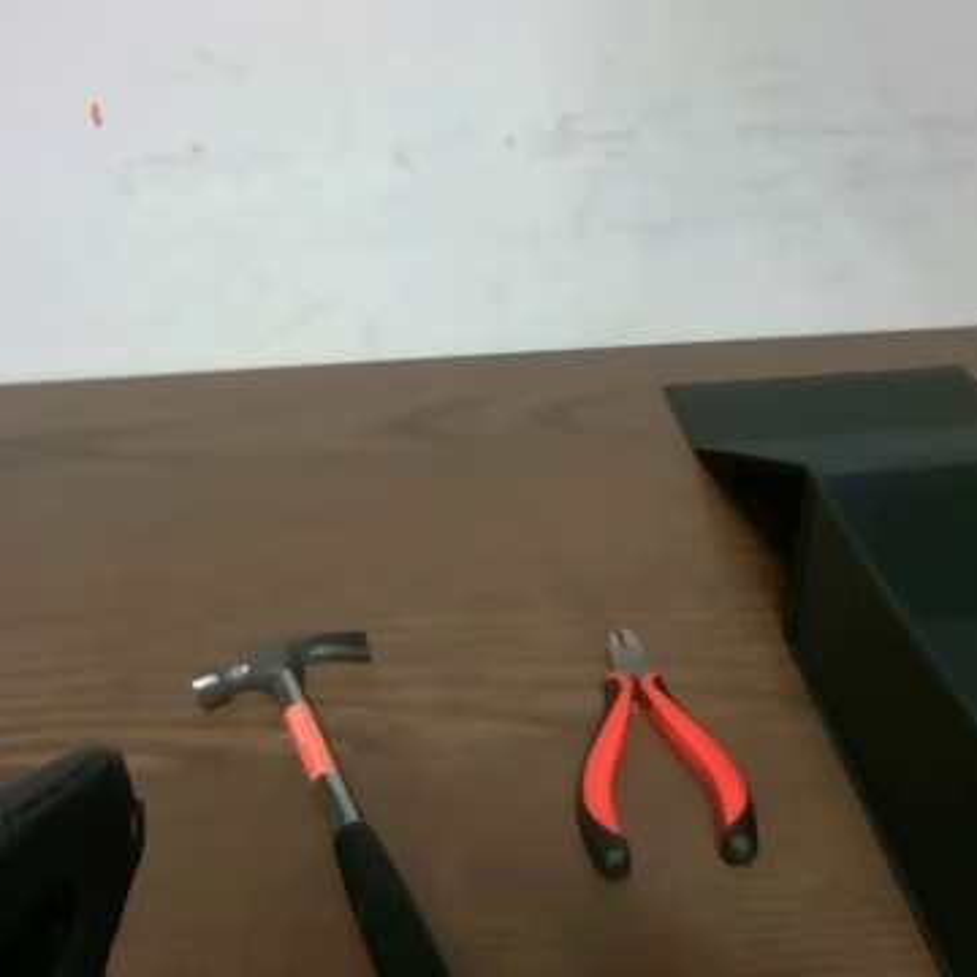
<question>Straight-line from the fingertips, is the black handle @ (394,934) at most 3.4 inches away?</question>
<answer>No</answer>
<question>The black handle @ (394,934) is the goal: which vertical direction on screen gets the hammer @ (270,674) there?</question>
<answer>down</answer>
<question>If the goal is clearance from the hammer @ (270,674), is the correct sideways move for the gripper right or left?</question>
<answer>right</answer>
